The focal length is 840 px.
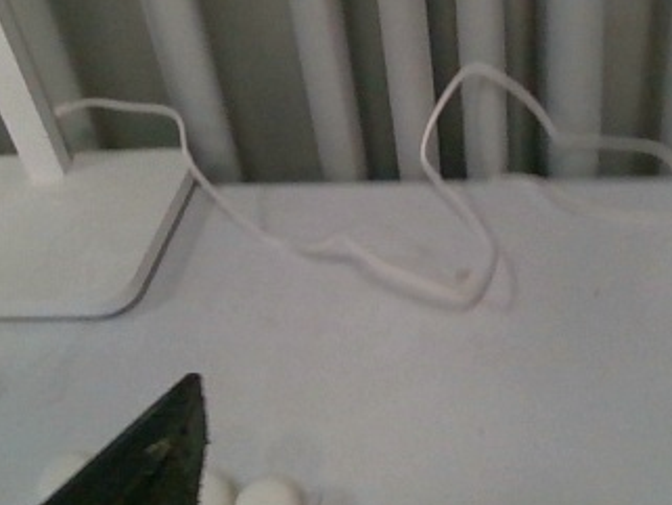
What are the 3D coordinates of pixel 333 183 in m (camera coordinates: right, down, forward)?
(-0.001, -0.051, 0.616)

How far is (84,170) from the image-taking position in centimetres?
60.1

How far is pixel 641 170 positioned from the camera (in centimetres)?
55.3

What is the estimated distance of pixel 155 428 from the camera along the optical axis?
3.52 inches

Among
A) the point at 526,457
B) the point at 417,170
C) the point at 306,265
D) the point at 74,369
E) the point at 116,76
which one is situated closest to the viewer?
the point at 526,457

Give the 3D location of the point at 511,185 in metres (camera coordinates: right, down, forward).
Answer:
(0.116, -0.044, 0.541)

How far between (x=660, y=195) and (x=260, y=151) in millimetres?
292

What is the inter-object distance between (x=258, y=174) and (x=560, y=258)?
260 millimetres

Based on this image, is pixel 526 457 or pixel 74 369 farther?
pixel 74 369

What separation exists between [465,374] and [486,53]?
0.676 feet

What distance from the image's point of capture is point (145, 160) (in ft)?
1.970

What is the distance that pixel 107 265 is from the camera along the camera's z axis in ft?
1.678

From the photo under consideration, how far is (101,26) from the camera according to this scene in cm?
60.1

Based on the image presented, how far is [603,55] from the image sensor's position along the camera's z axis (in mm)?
522

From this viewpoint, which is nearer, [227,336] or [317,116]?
[227,336]

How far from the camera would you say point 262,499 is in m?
0.355

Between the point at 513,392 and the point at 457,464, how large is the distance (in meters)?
0.049

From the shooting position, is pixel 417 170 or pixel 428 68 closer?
pixel 428 68

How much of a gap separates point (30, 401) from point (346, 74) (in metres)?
0.282

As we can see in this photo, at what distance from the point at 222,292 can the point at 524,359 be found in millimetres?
183

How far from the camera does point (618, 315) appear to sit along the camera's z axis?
43.6 centimetres

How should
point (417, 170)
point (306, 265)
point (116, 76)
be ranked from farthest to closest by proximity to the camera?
point (116, 76), point (417, 170), point (306, 265)

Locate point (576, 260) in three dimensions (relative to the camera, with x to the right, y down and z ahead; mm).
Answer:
(139, 5, 475)
